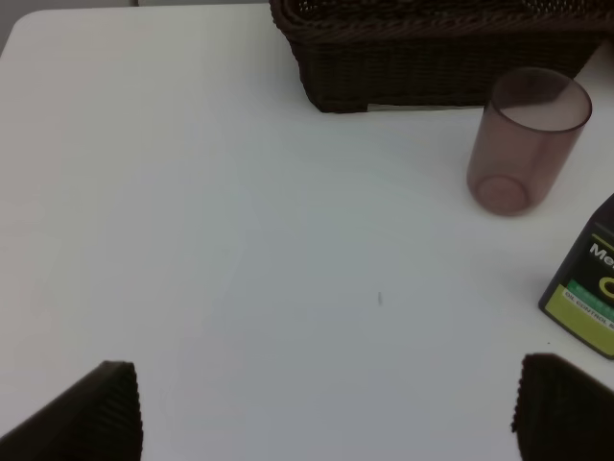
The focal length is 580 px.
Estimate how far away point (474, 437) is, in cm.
36.2
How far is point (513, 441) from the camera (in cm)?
36.0
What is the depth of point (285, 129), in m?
0.552
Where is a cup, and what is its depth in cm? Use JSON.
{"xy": [525, 144], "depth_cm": 41.5}
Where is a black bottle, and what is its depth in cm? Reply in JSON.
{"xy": [584, 298], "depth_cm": 37.8}
